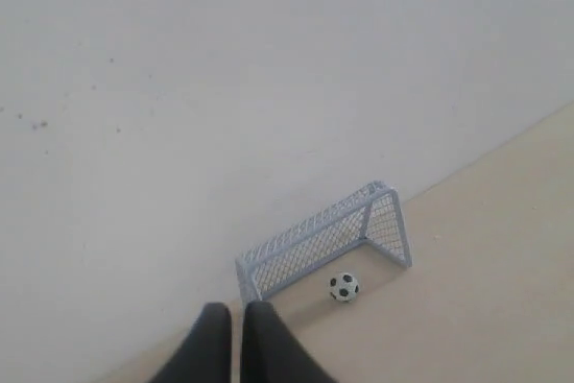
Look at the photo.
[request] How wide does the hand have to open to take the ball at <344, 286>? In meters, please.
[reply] approximately 0.038 meters
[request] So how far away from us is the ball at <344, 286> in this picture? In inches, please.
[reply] approximately 25.6 inches
